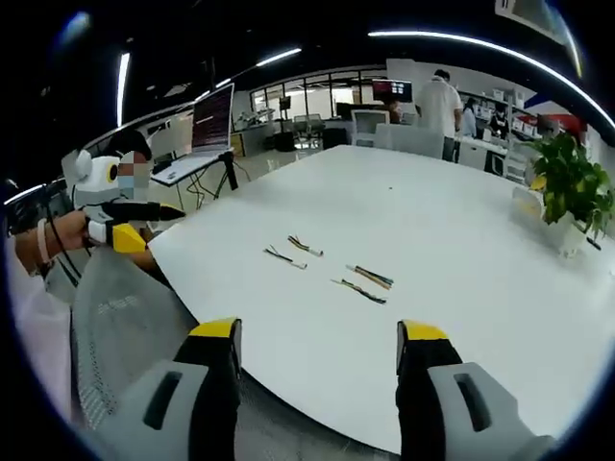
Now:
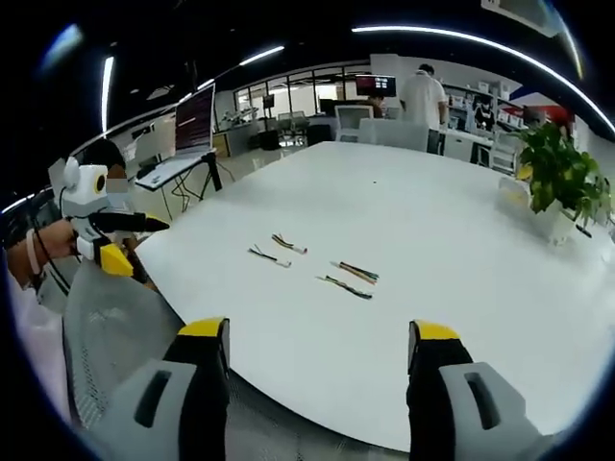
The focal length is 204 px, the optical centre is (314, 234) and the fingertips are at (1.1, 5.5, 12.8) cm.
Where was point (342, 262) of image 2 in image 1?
[358, 266]
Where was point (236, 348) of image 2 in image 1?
[247, 347]
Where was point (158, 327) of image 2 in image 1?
[169, 322]
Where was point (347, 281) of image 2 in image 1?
[362, 286]
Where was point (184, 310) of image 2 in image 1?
[197, 309]
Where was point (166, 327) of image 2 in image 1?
[178, 323]
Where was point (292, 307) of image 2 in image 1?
[306, 309]
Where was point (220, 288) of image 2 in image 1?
[234, 287]
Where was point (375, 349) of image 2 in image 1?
[387, 353]
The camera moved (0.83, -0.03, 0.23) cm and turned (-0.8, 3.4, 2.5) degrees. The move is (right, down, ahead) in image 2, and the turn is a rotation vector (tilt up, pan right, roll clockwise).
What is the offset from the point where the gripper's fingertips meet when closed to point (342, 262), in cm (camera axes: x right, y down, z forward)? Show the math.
Same point in image 1: (358, 266)
Lens distortion: small
Without the rotation = (358, 266) rotated by (0.8, -3.4, -2.5) degrees = (347, 261)
Parallax in x = 347 - 342 = 5 px, too small to triangulate
Depth by eye ~ 33.1 cm
Right of the camera = (x - centre x) * depth / focal length = (342 - 314) * 33.1 / 204 = 4.5 cm
Down from the camera = (y - centre y) * depth / focal length = (262 - 234) * 33.1 / 204 = 4.5 cm
From the fingertips = (right, down, depth) - fingertips = (4.5, 4.5, 33.1) - (1.1, 5.5, 12.8) = (3.4, -1.0, 20.3) cm
Would closing now pinch that exact spot? no
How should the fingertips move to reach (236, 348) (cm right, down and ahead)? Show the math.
Same point in image 1: (247, 347)
Lens distortion: too large to triangulate
Depth by eye ~ 21.8 cm
Right of the camera ~ -10.0 cm
Down from the camera ~ 14.6 cm
From the fingertips = (right, down, depth) - fingertips = (-10.0, 14.6, 21.8) - (1.1, 5.5, 12.8) = (-11.1, 9.1, 9.0) cm
Would closing now pinch that exact spot? no
